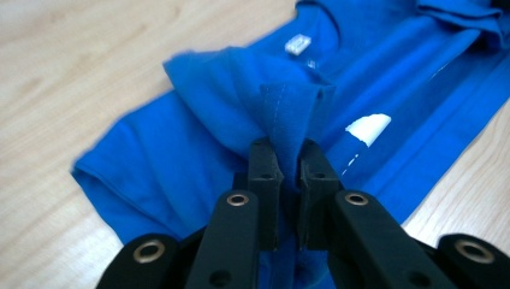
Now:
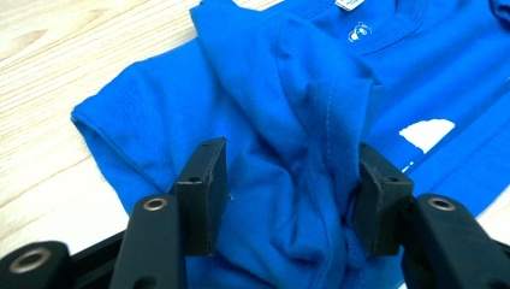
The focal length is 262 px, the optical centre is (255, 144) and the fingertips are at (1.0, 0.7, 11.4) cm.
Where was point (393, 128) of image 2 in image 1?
[341, 125]
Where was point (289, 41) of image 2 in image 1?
[243, 63]
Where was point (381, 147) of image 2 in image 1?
[331, 143]
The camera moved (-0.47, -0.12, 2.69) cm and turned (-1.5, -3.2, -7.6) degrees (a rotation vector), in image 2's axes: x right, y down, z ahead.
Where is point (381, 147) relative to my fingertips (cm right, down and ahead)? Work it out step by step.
In image 1: (331, 143)
Lens distortion: small
With the camera's turn undone = (331, 143) rotated by (1.5, 3.2, 7.6) degrees = (347, 147)
Parallax in x = 347 - 381 = -34 px
Pixels from centre = 347 - 255 = 92 px
Depth = (focal length · move right - pixels from centre · move ahead) / parallax = (262 · (-0.47) - 92 · 2.69) / (-34) = (-123.14 - 247.48) / (-34) = -370.62 / (-34) = 10.9 cm
Right of the camera = (x - centre x) · depth / focal length = (381 - 255) · 10.9 / 262 = 5.2 cm
Down from the camera = (y - centre y) · depth / focal length = (147 - 144) · 10.9 / 262 = 0.1 cm
From the fingertips = (right, down, depth) - fingertips = (5.2, 0.1, 10.9) - (1.0, 0.7, 11.4) = (4.2, -0.6, -0.5) cm
Is that point where the fingertips would close? maybe
